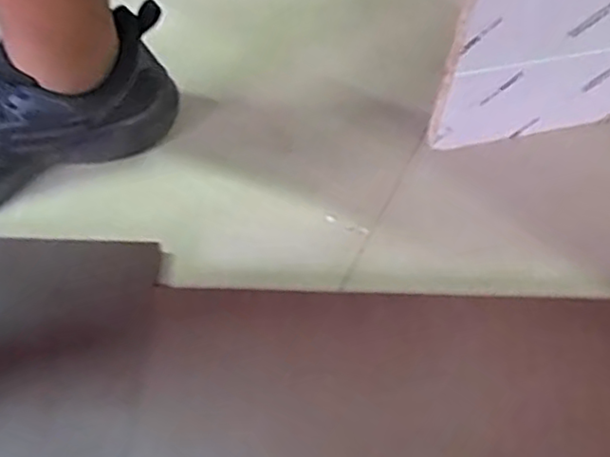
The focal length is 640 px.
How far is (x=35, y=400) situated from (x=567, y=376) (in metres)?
0.402

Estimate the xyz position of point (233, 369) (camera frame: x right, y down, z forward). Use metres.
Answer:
(-0.054, 0.107, 0.474)

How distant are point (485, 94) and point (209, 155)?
25.5 cm

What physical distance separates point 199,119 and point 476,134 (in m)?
0.264

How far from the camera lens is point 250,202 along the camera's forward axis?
0.586m

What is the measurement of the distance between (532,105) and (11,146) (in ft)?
1.509

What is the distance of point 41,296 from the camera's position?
20.00 inches

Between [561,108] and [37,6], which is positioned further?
[561,108]

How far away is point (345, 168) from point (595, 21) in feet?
0.777

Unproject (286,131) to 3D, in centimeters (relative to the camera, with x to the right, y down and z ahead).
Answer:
(-1.8, -9.3, 63.6)

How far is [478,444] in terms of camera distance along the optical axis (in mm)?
455

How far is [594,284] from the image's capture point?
1.797ft

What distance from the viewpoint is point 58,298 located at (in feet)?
1.664

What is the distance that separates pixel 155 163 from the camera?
60.6 centimetres

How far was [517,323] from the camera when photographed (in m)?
0.520

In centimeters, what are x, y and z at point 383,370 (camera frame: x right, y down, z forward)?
(6.0, 11.0, 48.5)

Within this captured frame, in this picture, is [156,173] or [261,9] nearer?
[156,173]

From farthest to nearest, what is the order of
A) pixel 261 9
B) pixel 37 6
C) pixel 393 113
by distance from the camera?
pixel 261 9
pixel 393 113
pixel 37 6

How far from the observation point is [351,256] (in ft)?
1.842

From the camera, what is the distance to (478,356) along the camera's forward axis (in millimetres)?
493

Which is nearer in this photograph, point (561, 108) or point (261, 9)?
point (561, 108)

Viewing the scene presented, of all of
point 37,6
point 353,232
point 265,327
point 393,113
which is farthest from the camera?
point 393,113

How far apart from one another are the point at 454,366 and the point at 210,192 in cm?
26.6
